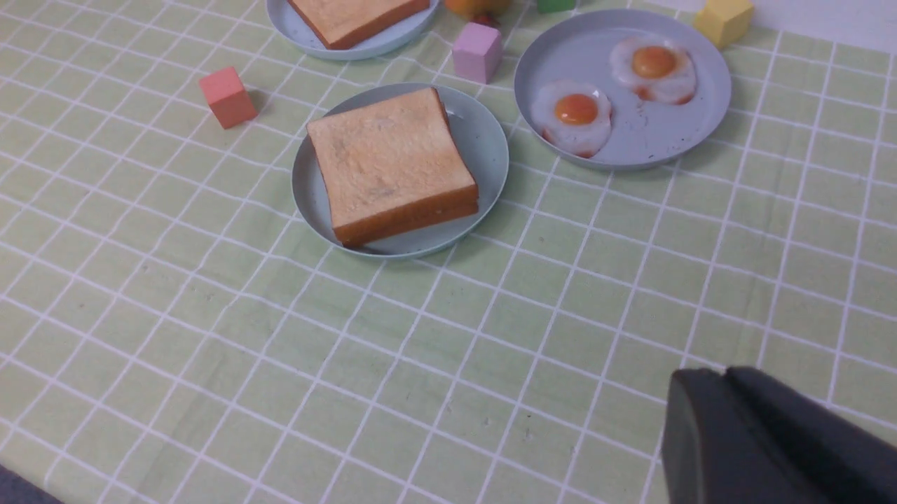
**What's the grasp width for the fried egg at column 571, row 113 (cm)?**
I'd say 7.4 cm.

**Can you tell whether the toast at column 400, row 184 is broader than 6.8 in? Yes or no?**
No

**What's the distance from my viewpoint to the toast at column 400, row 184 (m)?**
Its depth is about 0.505 m.

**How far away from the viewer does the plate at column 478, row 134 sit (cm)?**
Maybe 57.0 cm.

